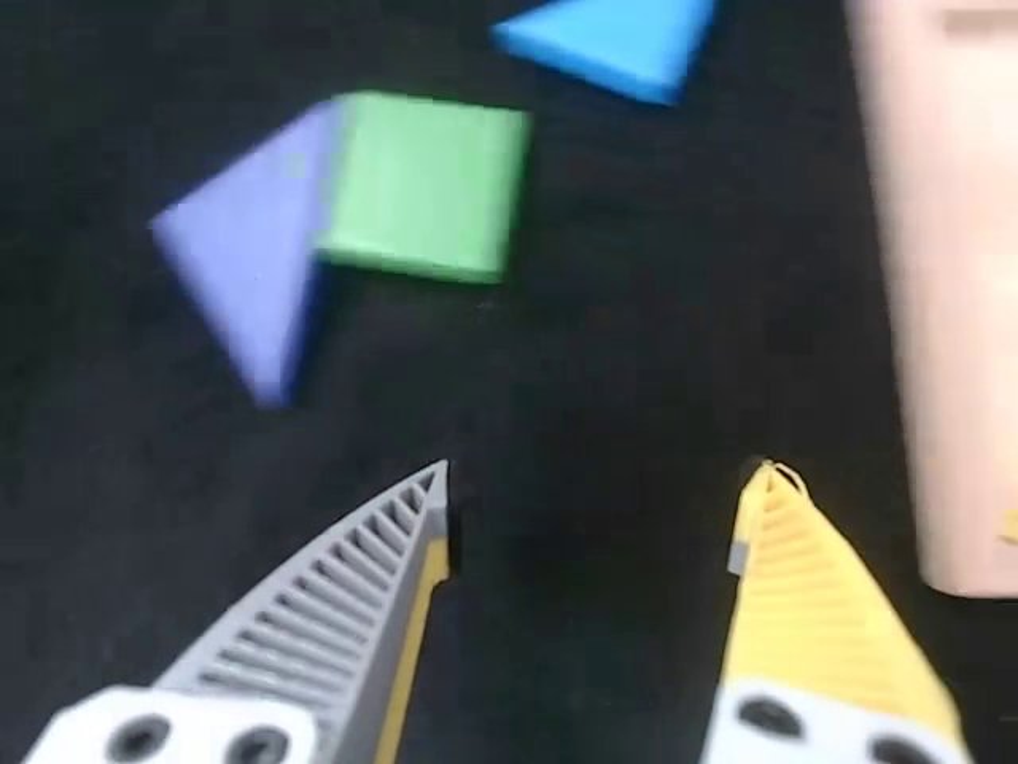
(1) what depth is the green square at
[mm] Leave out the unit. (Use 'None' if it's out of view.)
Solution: 152
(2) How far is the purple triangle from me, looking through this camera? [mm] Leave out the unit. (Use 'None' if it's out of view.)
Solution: 157
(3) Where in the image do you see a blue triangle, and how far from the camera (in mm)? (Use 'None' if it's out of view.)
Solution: [613, 35], 155 mm
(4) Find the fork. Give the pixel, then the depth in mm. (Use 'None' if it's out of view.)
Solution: None
